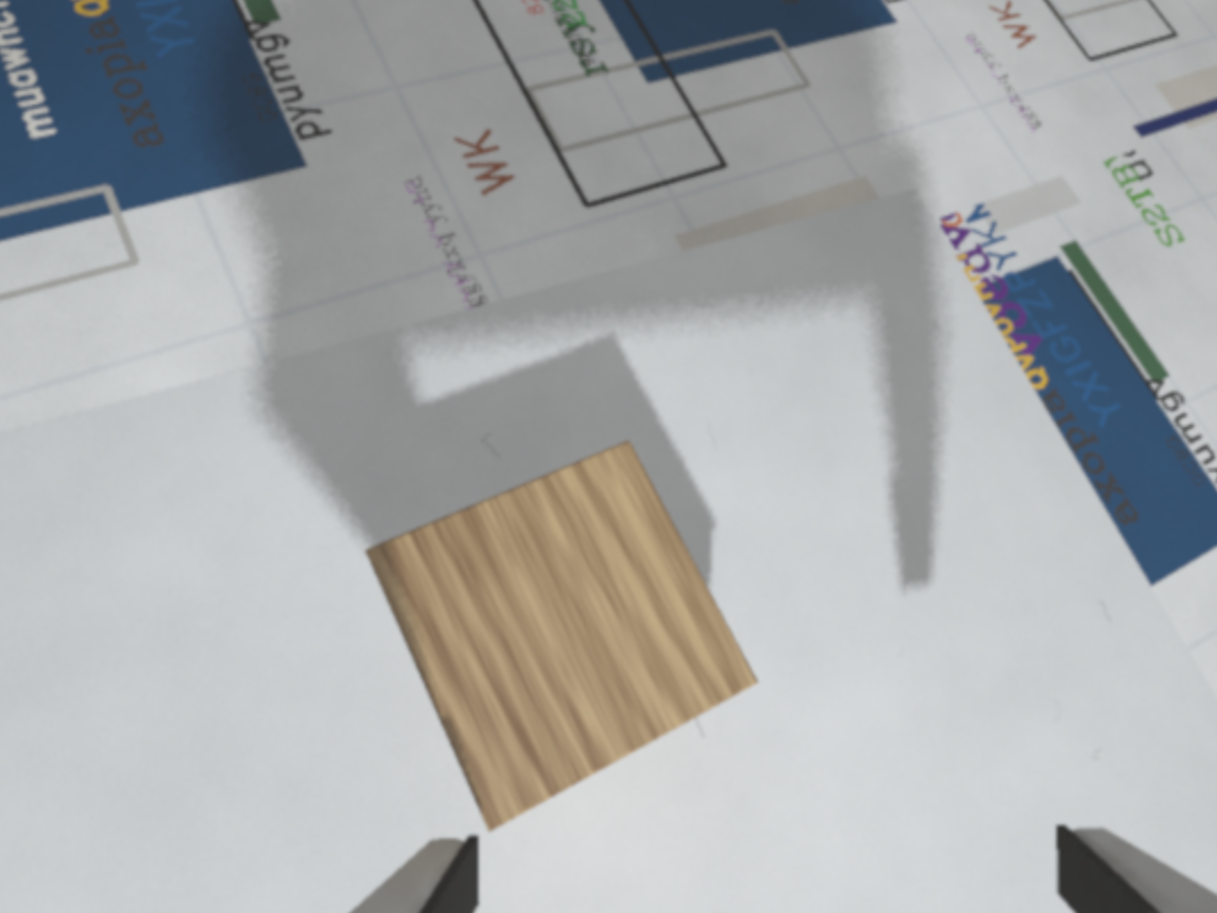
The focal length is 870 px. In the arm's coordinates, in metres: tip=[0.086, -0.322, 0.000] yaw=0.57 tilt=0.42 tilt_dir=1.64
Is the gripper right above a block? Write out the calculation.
Block: at (559, 630)
Where the gripper would land: (685, 846)
Error right in the image ≈ -0.031 m
Error up in the image ≈ 0.037 m
Image right, in the arm's axes = (cos(yaw), sin(yaw)) = (cos(0.57), sin(0.57)) = (0.842, 0.540)
Image up, in the arm's axes = (-sin(yaw), cos(yaw)) = (-0.540, 0.842)
Move = error right * image right + error up * image up = -0.031 * (0.842, 0.540) + 0.037 * (-0.540, 0.842) = (-0.046, 0.014) m
Goal = tip + move = (0.086, -0.322) + (-0.046, 0.014) = (0.040, -0.308) m
Distance to move = sqrt((-0.046)^2 + 0.014^2) = 0.048 m
Lined up (within 0.02 m)? 0.048 >= 0.02, so no
